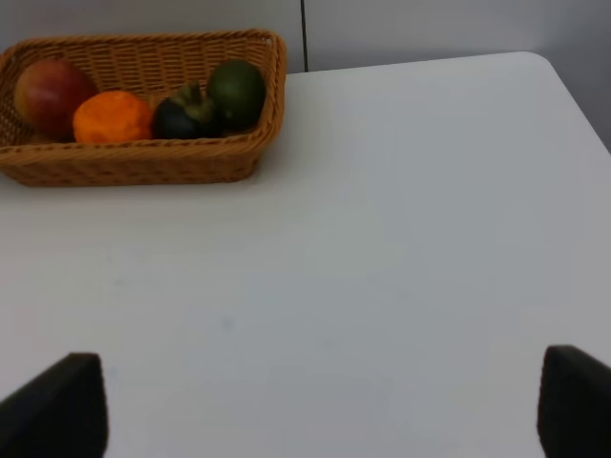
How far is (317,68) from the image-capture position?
2.350 ft

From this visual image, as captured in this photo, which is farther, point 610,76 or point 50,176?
point 610,76

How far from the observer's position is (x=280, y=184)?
1.797ft

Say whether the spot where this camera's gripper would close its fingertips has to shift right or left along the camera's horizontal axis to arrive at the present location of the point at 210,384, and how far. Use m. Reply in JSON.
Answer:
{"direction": "left", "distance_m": 0.071}

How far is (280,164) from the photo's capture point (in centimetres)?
56.7

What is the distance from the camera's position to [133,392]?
0.410 meters

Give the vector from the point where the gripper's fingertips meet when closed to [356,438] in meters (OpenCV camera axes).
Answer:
(0.030, 0.104, 0.259)

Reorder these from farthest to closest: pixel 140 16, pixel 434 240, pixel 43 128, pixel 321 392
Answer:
pixel 140 16, pixel 43 128, pixel 434 240, pixel 321 392

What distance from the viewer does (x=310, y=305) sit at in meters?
0.451

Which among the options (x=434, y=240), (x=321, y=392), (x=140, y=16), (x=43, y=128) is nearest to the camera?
(x=321, y=392)

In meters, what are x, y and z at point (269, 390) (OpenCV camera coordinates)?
(-0.024, 0.111, 0.405)

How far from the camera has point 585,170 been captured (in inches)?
21.08

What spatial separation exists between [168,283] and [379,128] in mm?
272

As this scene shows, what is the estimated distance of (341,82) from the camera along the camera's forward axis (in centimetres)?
65.7

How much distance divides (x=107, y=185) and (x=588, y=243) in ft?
1.417

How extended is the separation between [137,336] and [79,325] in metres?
0.049

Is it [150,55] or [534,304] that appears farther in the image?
[150,55]

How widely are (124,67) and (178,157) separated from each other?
0.208 meters

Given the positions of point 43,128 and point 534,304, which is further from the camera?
point 43,128

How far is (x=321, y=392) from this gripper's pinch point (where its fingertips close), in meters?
0.294

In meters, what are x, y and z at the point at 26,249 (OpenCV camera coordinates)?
(-0.243, 0.015, 0.508)

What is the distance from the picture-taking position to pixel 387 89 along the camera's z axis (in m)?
0.642

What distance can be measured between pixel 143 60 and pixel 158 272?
0.271m

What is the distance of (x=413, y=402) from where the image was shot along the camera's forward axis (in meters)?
0.393

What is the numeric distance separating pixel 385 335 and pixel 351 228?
0.111m

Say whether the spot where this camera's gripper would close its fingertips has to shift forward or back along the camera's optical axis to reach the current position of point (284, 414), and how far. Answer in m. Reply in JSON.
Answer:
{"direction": "forward", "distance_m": 0.273}

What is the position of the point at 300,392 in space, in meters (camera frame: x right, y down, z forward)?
(-0.002, 0.112, 0.402)
